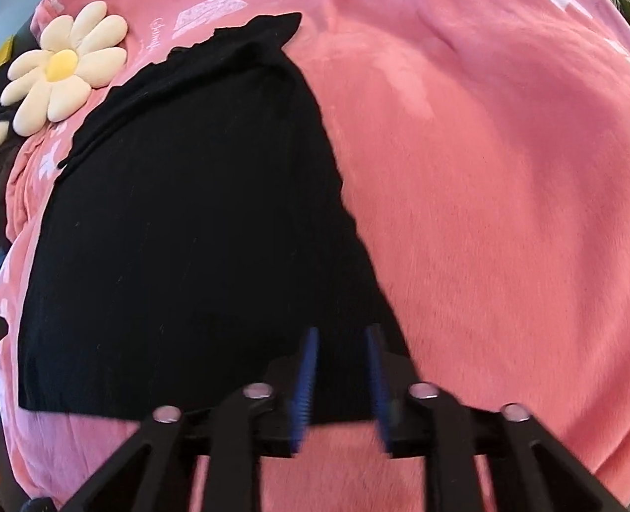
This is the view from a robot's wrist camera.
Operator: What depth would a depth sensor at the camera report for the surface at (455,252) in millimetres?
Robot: roughly 164 mm
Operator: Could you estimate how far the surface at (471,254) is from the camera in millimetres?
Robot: roughly 162 mm
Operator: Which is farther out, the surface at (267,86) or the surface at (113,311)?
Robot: the surface at (267,86)
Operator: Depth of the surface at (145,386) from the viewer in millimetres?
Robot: roughly 155 mm
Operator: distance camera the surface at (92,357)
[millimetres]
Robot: roughly 171 mm
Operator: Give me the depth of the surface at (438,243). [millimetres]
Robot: roughly 168 mm
